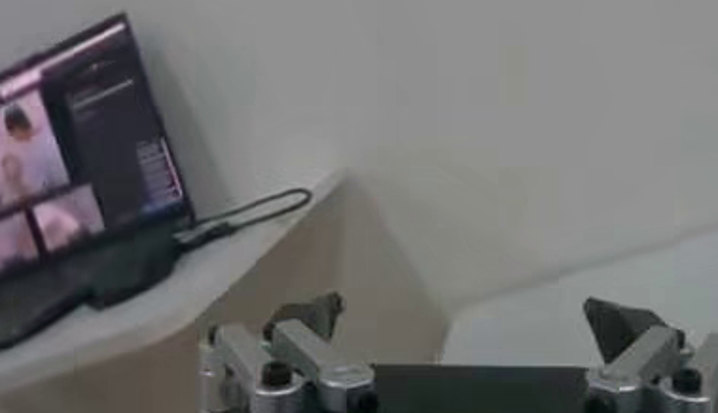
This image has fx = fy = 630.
What's the camera's distance to the point at (154, 324)? -> Approx. 43.4 centimetres.
What's the camera's distance to the point at (633, 254)? -> Approx. 64.4 centimetres.
What's the camera's distance to the point at (607, 57)? -> Approx. 60.1 centimetres.
